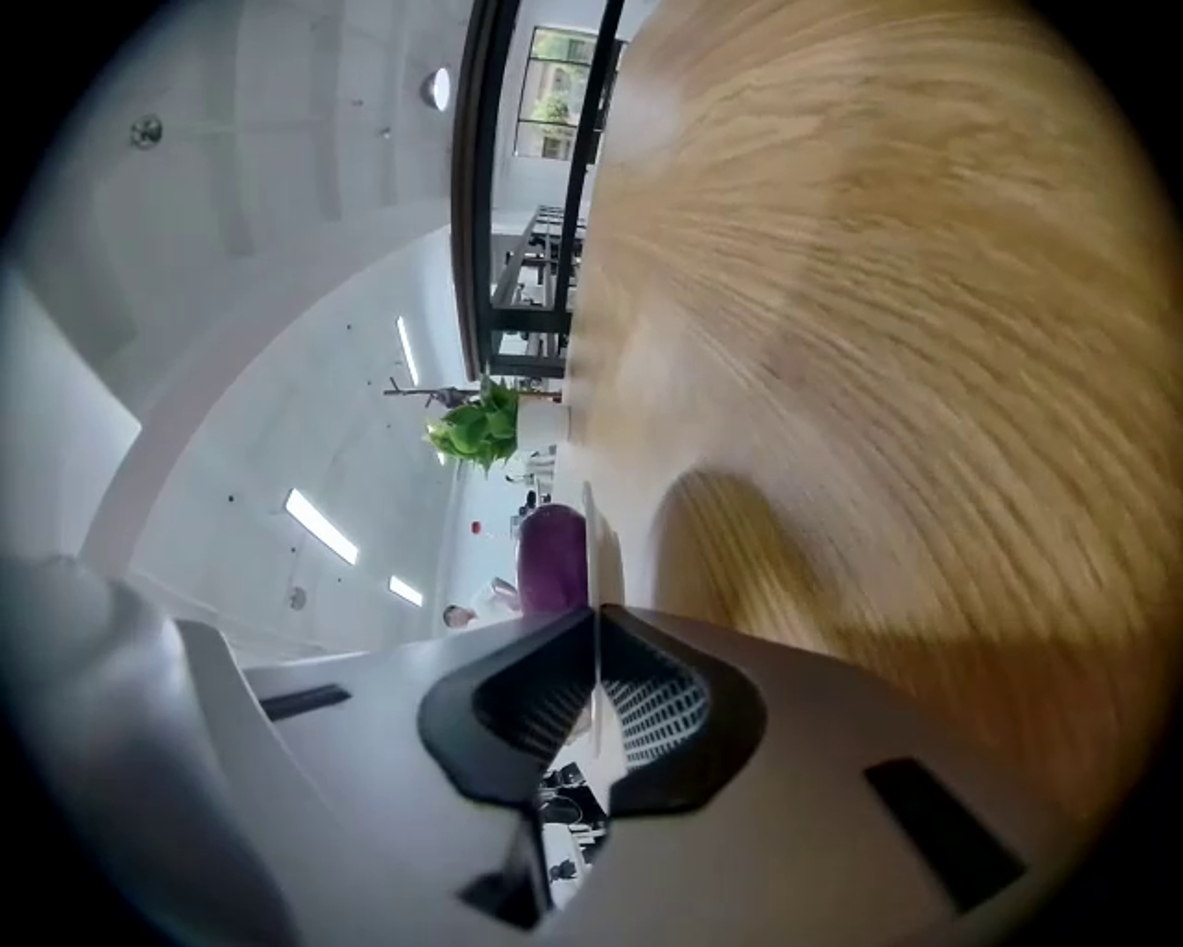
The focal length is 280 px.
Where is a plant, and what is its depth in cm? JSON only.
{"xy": [477, 431], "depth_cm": 44.7}
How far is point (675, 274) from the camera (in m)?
0.131
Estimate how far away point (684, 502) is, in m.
0.134
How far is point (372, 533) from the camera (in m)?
3.797
